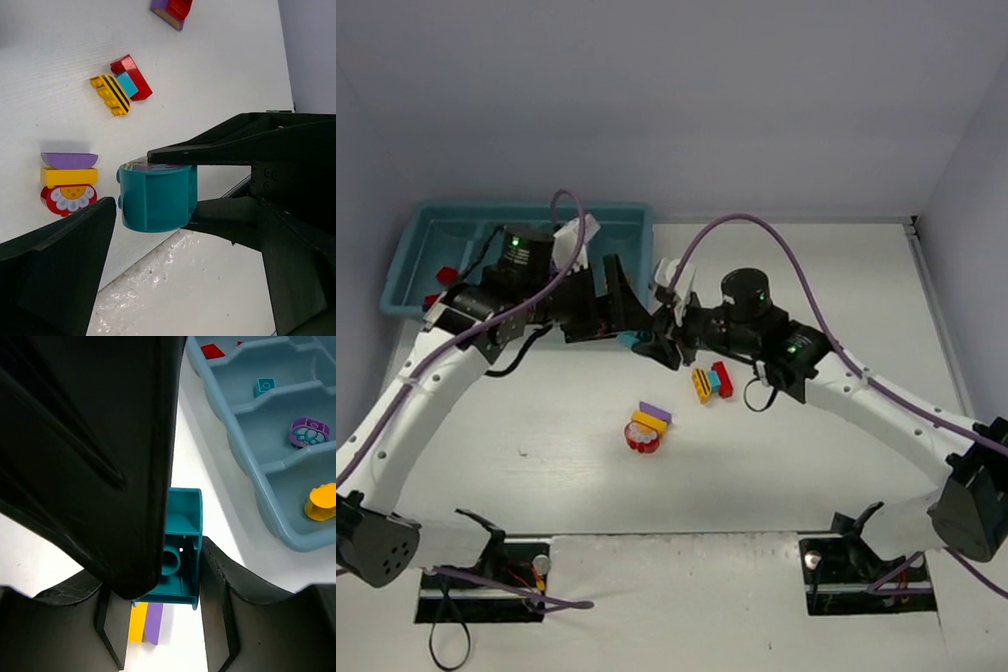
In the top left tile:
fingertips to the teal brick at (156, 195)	2 centimetres
